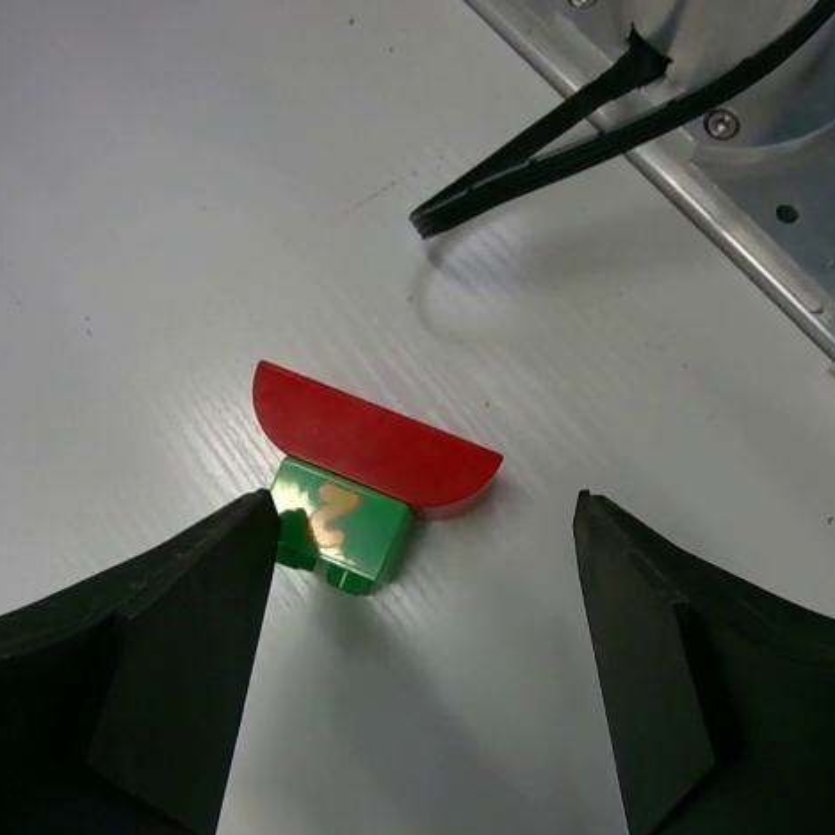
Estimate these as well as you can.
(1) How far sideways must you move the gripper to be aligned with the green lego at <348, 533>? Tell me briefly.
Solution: 0.018 m to the left, roughly.
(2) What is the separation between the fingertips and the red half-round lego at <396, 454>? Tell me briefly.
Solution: Approximately 0.020 m.
